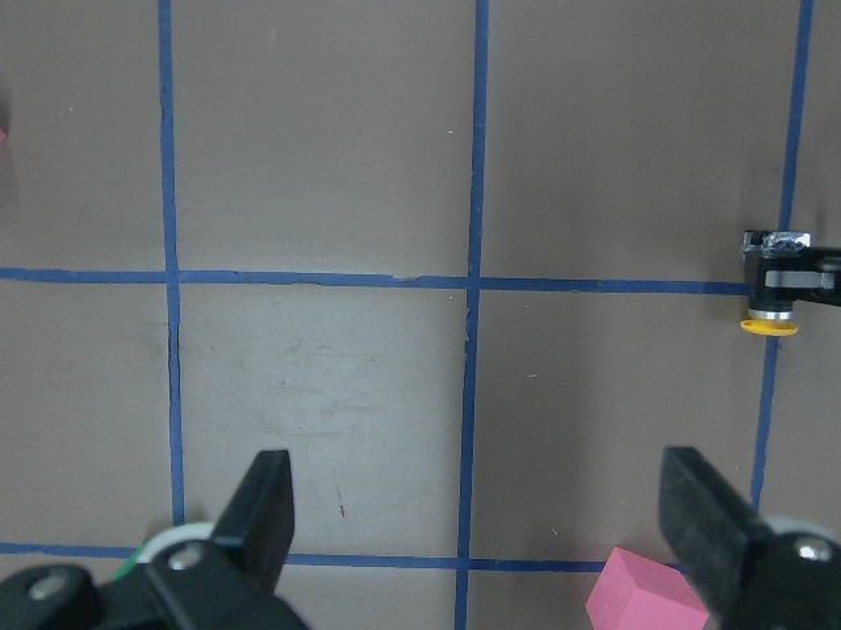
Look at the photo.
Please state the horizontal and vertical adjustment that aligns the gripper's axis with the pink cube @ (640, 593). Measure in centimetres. right: 13.6 cm; down: 22.3 cm
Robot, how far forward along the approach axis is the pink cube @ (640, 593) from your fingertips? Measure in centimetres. 25.1 cm
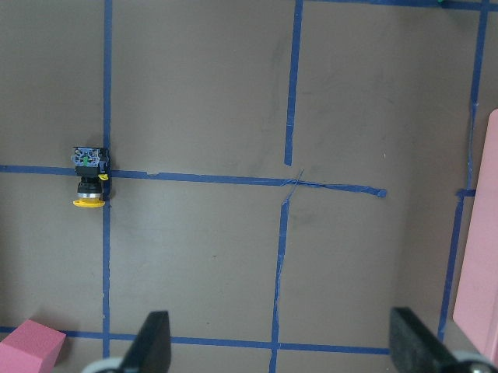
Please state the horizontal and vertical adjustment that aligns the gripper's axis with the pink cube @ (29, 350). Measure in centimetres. left: 29.9 cm; down: 18.2 cm
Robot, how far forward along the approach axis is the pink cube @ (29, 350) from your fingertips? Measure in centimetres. 28.2 cm
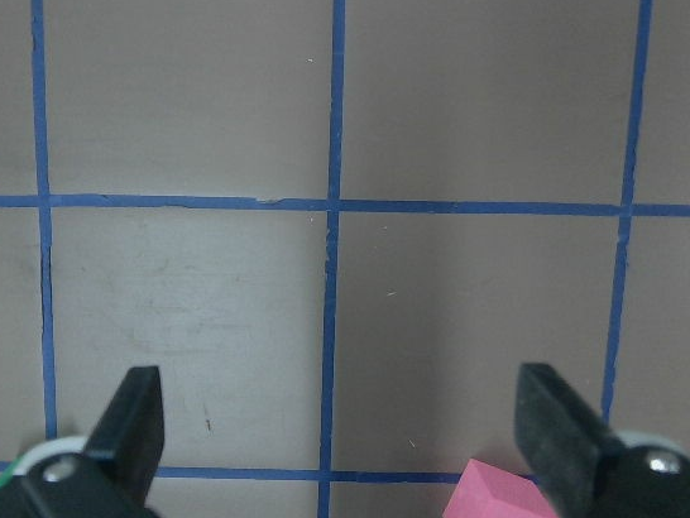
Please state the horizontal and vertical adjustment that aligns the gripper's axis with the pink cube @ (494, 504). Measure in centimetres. right: 13.4 cm; down: 22.3 cm
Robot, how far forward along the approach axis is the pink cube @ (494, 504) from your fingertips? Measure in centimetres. 25.2 cm
